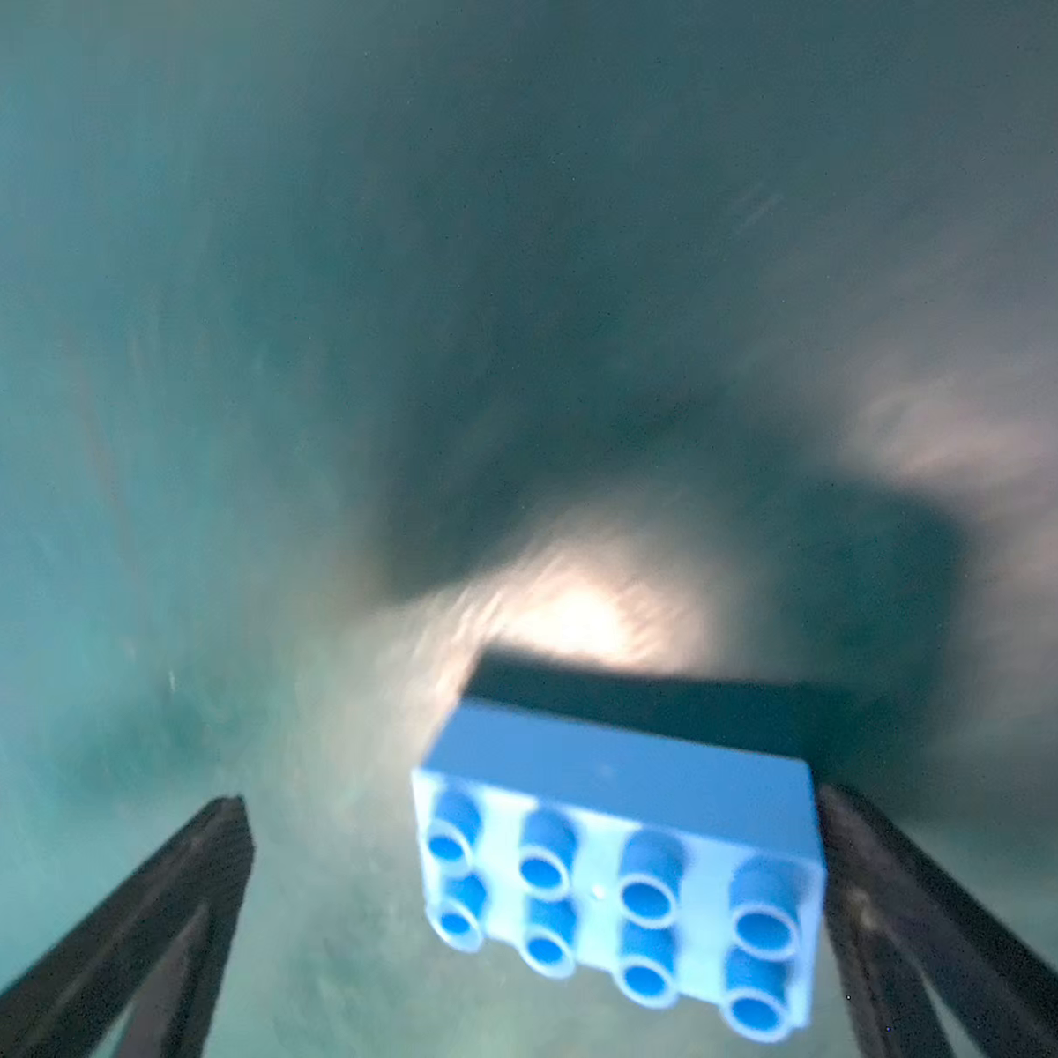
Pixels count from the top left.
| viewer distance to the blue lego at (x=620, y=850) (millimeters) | 86 |
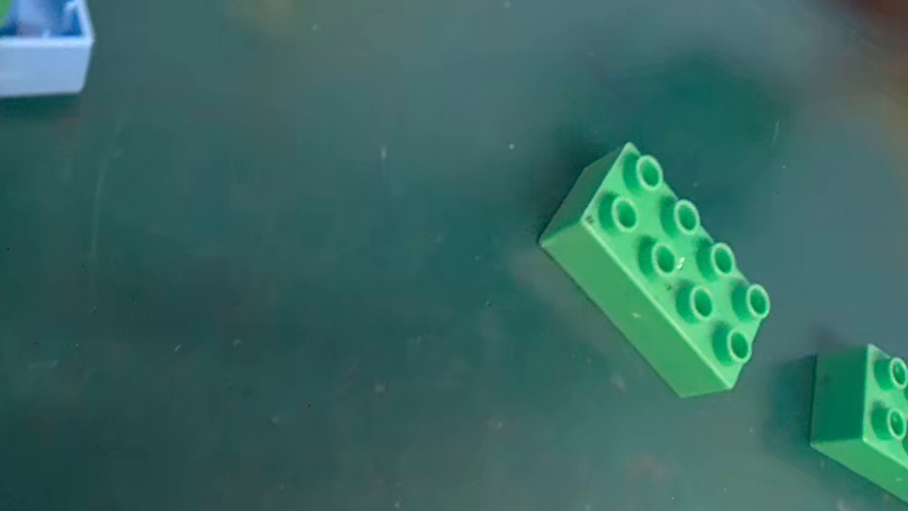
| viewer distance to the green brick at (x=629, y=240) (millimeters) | 206 |
